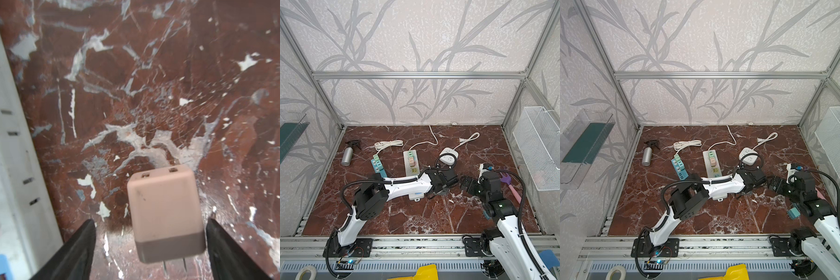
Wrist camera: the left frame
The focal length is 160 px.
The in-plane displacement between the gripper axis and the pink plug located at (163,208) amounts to eight millimetres right and thirteen millimetres up.
